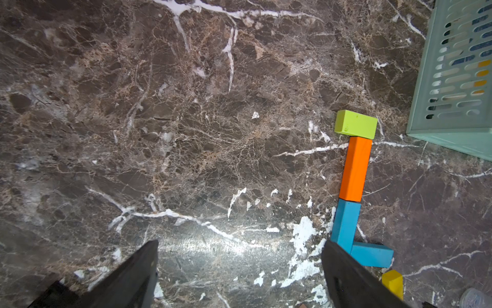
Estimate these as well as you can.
Input: Does the lime green block at (352, 124) appear on the right-hand side relative to the gripper?
A) Yes
B) No
Output: A) Yes
Input: Distance between end-effector fingertips and the teal blue block at (347, 209)?
A) 0.06 meters
B) 0.12 meters
C) 0.23 meters
Output: C) 0.23 meters
Input: How far back from the lens is the orange block at (359, 144)?
A) 0.95 meters
B) 0.49 meters
C) 0.25 meters
Output: C) 0.25 meters
